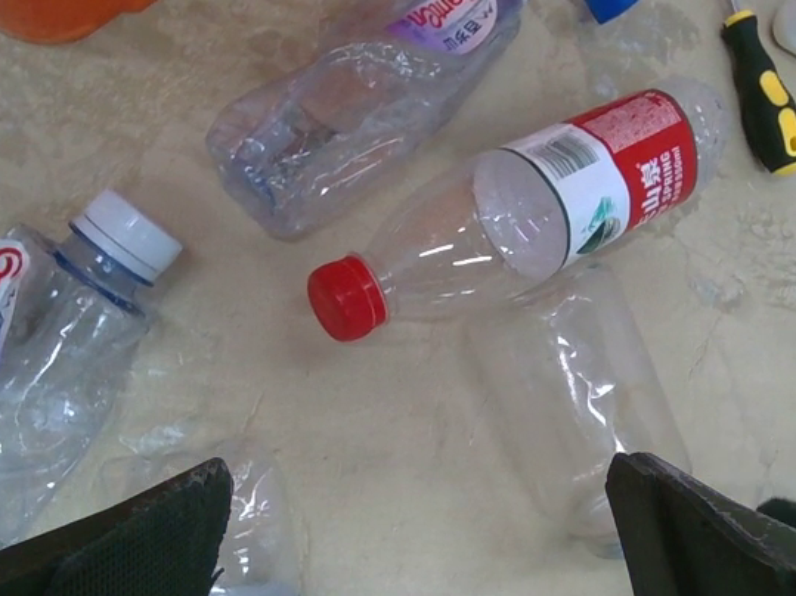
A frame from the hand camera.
- need width of the white cap at pixel [114, 224]
In inches, please. Just the number.
= 0.7
- From this vantage point, how far off is the bottle at pixel [550, 195], in inches? Just the number.
= 10.4
- Say the depth of the white cap at pixel [114, 224]. In inches, please. Just the number.
= 8.3
